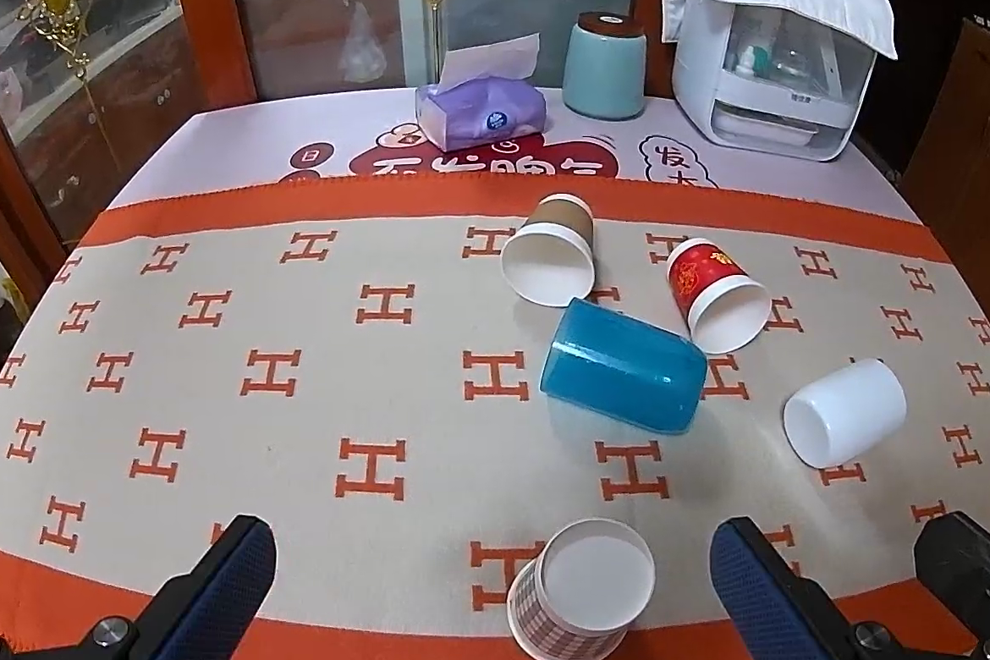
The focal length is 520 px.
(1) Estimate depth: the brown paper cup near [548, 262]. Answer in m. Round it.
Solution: I'd estimate 0.40 m.
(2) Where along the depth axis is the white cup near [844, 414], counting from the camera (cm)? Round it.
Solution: That's 30 cm.
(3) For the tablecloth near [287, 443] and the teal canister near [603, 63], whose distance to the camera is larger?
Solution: Looks like the teal canister.
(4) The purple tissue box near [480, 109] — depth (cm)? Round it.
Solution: I'd estimate 55 cm.
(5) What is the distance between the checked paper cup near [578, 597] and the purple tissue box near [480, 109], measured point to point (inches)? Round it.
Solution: The distance is about 21 in.
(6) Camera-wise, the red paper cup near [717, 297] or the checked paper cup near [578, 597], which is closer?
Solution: It's the checked paper cup.
